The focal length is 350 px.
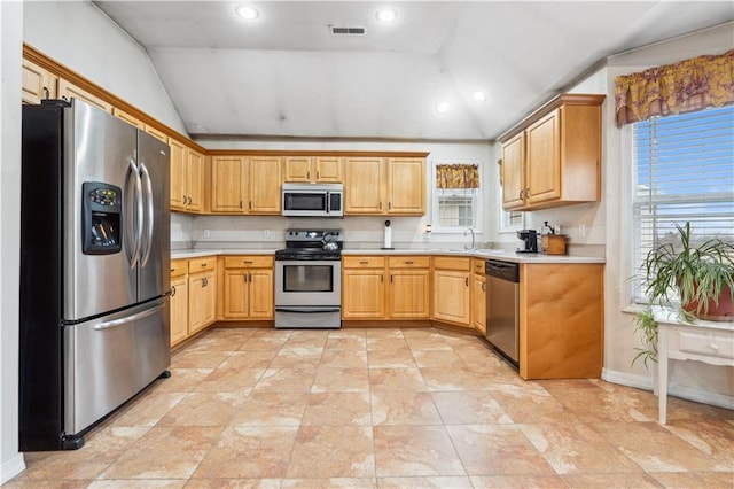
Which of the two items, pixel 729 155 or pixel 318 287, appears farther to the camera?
pixel 318 287

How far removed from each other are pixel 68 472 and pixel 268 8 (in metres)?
3.48

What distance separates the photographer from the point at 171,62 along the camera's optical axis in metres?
3.79

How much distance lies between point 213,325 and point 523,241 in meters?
3.72

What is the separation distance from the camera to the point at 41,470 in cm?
165

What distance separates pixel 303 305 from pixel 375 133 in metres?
2.49

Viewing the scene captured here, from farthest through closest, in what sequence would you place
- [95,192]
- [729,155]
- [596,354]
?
[596,354]
[729,155]
[95,192]

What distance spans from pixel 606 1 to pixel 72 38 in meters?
3.93

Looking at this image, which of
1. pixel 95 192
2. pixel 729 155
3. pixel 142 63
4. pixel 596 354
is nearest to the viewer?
pixel 95 192

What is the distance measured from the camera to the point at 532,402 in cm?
231

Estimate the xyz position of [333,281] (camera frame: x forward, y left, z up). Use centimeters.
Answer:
(418, 41, -45)

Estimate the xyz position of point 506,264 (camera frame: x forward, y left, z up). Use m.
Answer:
(2.96, -1.19, -0.17)

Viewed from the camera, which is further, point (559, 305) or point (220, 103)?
point (220, 103)

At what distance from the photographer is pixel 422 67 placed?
12.8 ft

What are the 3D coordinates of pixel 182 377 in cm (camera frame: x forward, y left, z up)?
(274, 145, -104)

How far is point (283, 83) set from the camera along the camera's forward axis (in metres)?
4.05

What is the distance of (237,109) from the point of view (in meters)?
4.36

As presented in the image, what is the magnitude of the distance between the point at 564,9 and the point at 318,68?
243 centimetres

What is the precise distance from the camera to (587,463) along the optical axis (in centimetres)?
168

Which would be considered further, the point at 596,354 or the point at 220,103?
the point at 220,103

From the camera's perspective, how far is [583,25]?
8.30 feet

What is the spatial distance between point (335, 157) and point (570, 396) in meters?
3.53

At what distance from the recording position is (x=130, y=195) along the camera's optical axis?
217 centimetres
